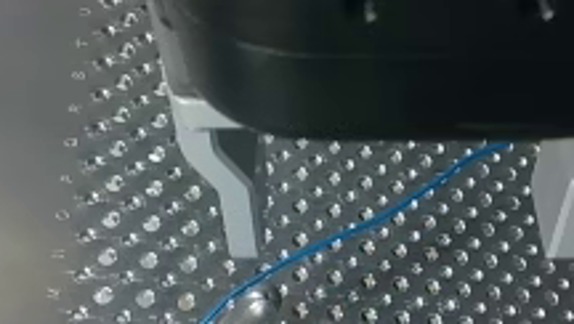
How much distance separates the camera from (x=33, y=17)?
449mm

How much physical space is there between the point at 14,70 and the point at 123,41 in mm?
60

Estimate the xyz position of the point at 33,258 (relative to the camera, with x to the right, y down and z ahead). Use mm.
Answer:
(-122, 47, 397)

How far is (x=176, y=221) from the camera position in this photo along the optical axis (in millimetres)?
425

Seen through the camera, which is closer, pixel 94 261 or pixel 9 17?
pixel 94 261

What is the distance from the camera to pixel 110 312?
396 millimetres

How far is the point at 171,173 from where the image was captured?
0.437 m

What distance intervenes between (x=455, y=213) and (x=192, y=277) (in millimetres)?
166

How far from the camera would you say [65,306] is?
0.392m

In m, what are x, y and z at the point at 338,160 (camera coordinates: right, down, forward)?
(0.030, -0.001, 0.471)

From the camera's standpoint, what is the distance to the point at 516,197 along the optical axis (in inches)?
19.63

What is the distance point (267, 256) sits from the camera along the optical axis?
43.3 cm

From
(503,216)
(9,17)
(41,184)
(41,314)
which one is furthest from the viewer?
(503,216)

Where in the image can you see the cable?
(399, 208)

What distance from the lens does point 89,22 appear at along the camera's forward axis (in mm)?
458

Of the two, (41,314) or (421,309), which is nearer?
(41,314)

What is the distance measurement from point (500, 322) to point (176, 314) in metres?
0.189

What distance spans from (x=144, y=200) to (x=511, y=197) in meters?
0.226
